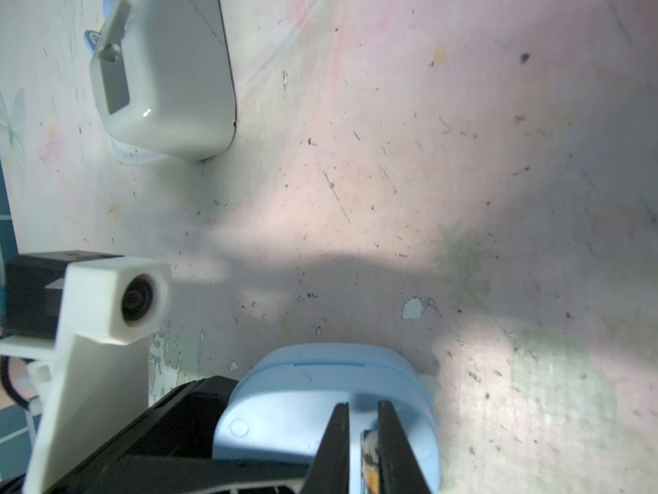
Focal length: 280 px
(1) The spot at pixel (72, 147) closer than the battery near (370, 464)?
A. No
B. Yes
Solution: A
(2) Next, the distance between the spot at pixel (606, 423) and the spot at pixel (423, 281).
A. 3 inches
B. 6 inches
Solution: A
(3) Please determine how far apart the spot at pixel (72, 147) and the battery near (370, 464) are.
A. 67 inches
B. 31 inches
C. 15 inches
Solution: C
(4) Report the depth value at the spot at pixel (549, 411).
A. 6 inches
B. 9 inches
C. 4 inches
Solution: C
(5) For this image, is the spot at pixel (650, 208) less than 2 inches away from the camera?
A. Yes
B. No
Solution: B
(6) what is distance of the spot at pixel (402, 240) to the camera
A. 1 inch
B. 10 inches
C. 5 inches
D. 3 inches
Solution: C
